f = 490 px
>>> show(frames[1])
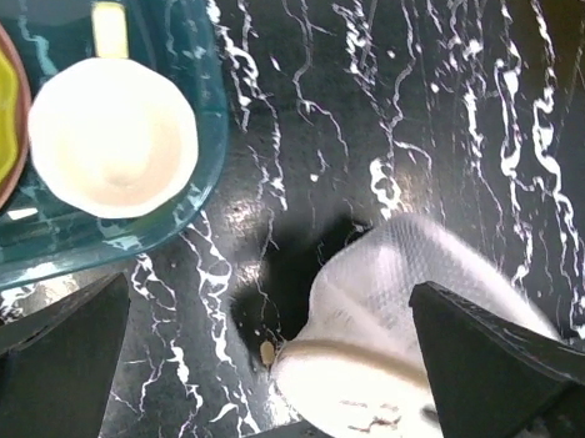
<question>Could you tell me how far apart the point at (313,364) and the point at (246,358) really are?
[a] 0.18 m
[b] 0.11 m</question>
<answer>b</answer>
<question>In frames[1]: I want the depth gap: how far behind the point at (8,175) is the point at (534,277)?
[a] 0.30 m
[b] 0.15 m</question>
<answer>b</answer>
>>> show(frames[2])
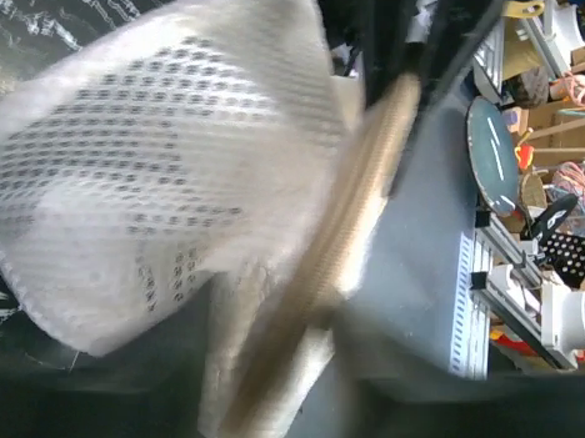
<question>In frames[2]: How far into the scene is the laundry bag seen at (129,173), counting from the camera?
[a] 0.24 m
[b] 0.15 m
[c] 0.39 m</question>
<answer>b</answer>
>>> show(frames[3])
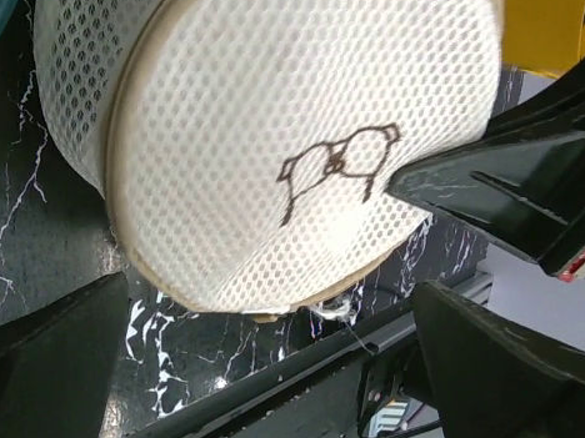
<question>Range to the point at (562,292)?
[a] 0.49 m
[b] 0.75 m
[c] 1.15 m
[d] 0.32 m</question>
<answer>b</answer>
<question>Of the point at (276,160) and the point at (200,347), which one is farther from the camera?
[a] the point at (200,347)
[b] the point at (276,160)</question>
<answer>a</answer>
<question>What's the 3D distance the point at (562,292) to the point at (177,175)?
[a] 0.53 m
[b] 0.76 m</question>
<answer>b</answer>
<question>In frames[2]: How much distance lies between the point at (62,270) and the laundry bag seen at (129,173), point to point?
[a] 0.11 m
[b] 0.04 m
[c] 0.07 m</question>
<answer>b</answer>
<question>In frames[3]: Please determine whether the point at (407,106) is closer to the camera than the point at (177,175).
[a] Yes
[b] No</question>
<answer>b</answer>
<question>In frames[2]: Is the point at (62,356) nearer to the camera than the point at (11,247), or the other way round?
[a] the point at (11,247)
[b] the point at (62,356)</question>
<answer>a</answer>
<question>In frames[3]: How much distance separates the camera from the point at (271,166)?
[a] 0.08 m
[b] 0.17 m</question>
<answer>b</answer>
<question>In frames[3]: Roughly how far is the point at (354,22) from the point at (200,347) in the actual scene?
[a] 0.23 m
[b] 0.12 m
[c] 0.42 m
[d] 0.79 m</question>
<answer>a</answer>
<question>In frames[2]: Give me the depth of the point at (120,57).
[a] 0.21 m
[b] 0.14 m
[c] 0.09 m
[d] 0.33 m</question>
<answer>b</answer>
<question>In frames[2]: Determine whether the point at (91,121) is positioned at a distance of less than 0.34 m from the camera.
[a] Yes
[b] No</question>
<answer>a</answer>
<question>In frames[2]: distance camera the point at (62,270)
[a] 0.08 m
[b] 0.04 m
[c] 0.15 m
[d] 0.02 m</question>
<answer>c</answer>
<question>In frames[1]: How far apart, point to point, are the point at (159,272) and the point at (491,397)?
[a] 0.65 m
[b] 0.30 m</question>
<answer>b</answer>
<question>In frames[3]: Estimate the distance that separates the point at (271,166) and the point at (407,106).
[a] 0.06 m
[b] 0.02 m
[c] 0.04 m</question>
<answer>a</answer>
